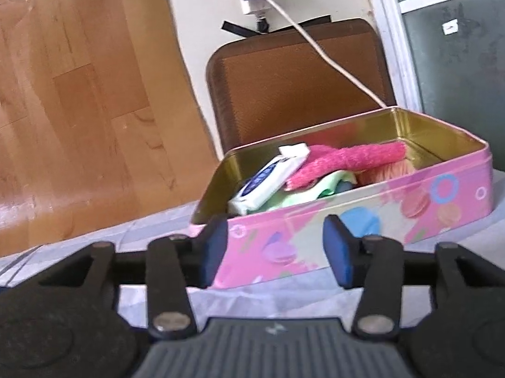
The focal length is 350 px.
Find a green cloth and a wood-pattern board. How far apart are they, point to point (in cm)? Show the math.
Green cloth: pixel (328, 179), depth ≈ 36.6 cm
Wood-pattern board: pixel (59, 121), depth ≈ 60.8 cm
Gap across the image ≈ 50.1 cm
Depth gap = 60.8 − 36.6 = 24.2 cm
Total distance = √(gap across the image² + depth gap²) = √(50.1² + 24.2²) = 55.6 cm
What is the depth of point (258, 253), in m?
0.300
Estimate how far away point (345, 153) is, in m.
0.401
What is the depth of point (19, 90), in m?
0.573
